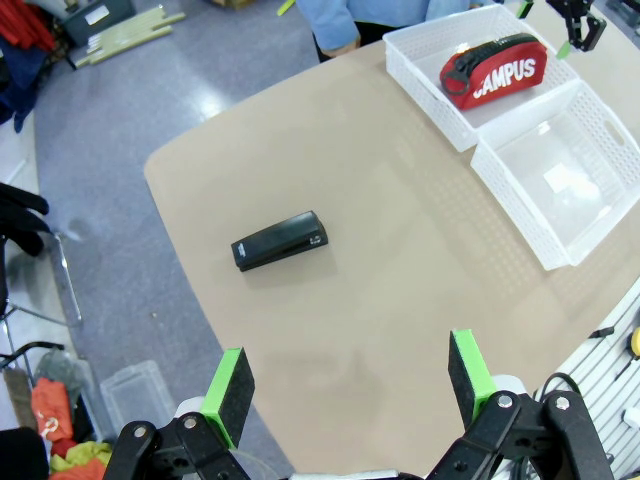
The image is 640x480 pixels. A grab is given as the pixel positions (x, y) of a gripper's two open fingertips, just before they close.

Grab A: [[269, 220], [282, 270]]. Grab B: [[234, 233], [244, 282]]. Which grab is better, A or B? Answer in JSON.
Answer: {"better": "A", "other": "off_balance"}

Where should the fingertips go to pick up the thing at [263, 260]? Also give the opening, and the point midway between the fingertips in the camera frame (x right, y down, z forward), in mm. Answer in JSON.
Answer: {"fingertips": [[280, 271], [281, 217]], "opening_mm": 72, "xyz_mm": [-51, -2, 453]}

